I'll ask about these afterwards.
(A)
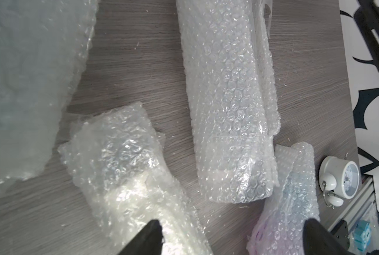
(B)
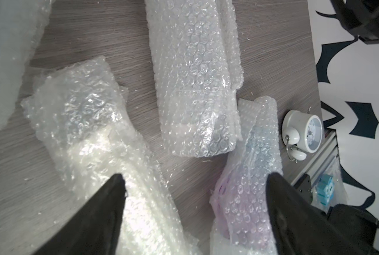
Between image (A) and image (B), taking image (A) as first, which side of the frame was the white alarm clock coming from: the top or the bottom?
The bottom
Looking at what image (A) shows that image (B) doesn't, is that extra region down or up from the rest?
Up
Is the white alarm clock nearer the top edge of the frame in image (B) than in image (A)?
Yes
